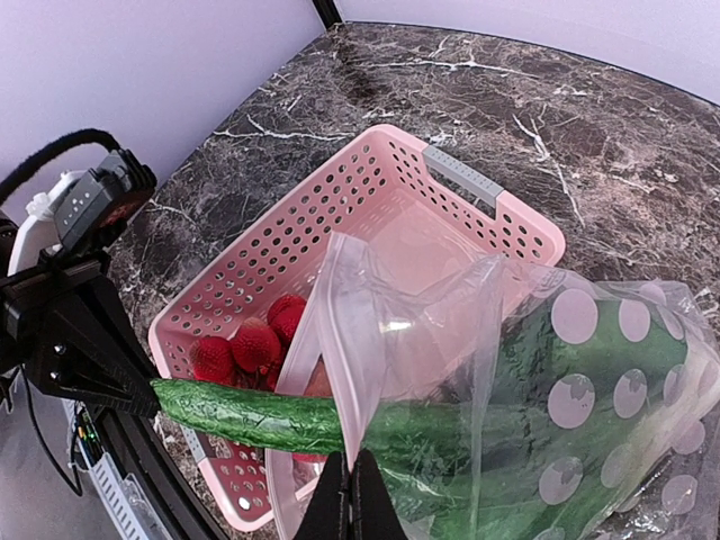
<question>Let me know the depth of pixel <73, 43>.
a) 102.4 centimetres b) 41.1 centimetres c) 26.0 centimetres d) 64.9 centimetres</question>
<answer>b</answer>
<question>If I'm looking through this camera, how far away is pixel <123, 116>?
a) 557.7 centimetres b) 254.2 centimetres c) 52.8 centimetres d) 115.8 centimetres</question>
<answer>c</answer>
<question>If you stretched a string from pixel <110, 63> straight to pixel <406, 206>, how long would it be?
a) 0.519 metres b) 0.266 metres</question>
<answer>a</answer>
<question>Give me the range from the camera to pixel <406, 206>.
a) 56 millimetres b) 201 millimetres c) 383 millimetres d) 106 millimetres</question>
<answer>c</answer>
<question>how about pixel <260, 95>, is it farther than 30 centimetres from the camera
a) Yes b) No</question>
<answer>a</answer>
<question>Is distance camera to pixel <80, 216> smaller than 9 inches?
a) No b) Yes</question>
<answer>b</answer>
